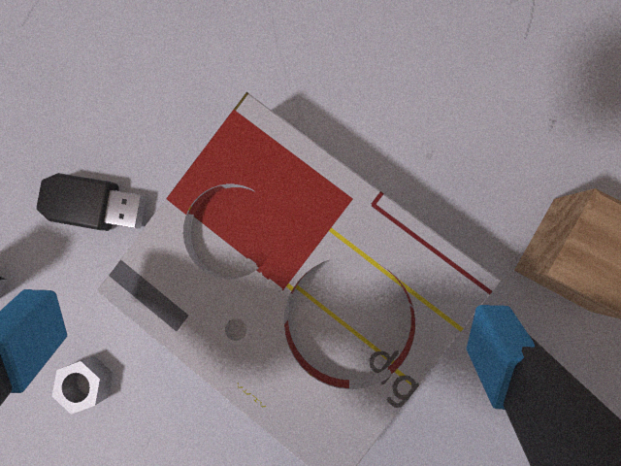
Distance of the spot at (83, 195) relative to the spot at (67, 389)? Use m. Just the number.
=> 0.069
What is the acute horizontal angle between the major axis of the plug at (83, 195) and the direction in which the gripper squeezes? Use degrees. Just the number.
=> 8
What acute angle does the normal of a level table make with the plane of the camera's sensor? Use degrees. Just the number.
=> 84
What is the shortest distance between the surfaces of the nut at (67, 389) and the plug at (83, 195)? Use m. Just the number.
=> 0.046
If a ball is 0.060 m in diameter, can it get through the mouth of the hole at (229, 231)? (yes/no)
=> no
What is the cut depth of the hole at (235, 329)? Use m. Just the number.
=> 0.003
